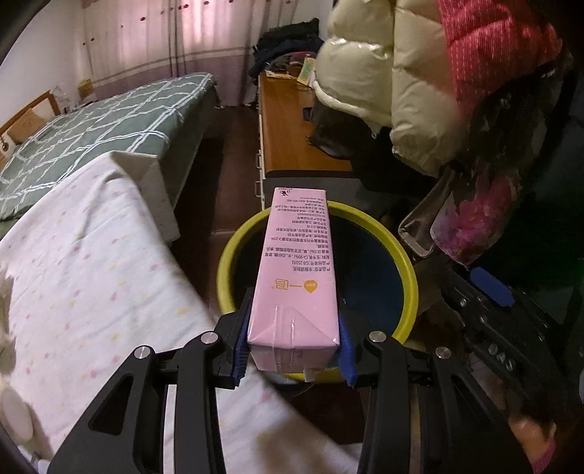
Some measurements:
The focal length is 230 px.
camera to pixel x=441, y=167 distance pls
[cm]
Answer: ~27.7 cm
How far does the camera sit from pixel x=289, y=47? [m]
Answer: ~1.556 m
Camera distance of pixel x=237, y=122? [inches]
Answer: ~87.0 in
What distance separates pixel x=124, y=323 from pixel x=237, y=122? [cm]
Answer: ~250.0 cm
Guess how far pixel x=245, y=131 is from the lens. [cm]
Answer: ~210.7 cm
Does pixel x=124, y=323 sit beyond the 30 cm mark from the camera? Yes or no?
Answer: no
